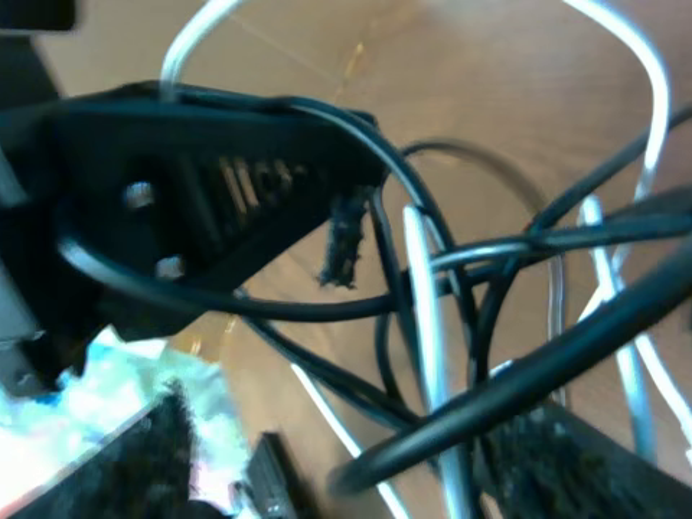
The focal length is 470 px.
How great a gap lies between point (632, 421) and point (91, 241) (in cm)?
27.0

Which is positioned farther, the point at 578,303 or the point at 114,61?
the point at 114,61

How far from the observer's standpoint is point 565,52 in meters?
0.402

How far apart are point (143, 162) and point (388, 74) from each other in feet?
2.110

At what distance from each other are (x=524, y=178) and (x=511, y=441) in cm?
35.3

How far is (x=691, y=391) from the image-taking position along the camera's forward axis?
0.798 feet

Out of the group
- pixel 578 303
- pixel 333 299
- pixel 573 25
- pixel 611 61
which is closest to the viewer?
pixel 578 303

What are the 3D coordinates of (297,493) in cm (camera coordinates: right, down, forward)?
(-5.2, 25.0, 49.7)

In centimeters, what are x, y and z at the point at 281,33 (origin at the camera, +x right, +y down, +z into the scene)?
(-11.6, -40.4, 82.9)

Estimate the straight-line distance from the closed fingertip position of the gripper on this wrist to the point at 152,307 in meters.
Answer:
0.060

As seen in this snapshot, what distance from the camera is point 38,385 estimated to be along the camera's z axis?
10.9 centimetres

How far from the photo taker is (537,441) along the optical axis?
71 mm

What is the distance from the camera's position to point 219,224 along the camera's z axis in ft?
0.411

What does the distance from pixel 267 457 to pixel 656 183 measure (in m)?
0.482

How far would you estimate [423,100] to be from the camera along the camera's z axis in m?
0.581

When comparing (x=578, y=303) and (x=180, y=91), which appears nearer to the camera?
(x=180, y=91)

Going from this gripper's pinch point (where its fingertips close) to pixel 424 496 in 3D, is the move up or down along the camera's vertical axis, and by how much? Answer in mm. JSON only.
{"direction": "down", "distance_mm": 150}

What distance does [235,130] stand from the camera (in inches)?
4.51

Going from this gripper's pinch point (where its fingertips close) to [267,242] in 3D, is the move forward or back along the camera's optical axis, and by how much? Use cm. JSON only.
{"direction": "forward", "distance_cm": 3.3}

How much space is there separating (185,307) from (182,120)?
0.148 ft

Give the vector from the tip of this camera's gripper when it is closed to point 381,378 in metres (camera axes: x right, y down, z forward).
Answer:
(0.038, 0.082, 0.366)

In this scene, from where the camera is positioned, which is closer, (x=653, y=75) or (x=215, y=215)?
(x=215, y=215)

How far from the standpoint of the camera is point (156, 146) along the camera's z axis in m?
0.110

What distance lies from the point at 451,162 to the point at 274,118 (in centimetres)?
39.4

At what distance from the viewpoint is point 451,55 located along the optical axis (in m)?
0.560

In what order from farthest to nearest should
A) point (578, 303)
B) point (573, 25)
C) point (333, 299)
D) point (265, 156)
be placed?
point (333, 299), point (573, 25), point (578, 303), point (265, 156)

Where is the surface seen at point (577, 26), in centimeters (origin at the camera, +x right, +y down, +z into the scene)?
(19.7, -19.9, 40.2)
